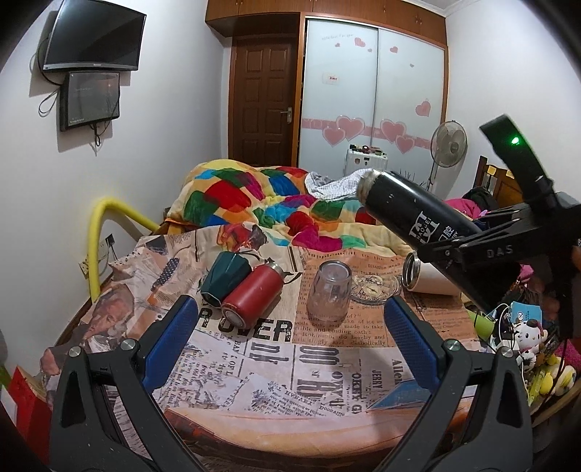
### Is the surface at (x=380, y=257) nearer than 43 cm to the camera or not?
no

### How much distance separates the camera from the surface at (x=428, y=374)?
about 6.1 cm

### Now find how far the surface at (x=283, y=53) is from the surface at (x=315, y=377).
about 303.0 cm

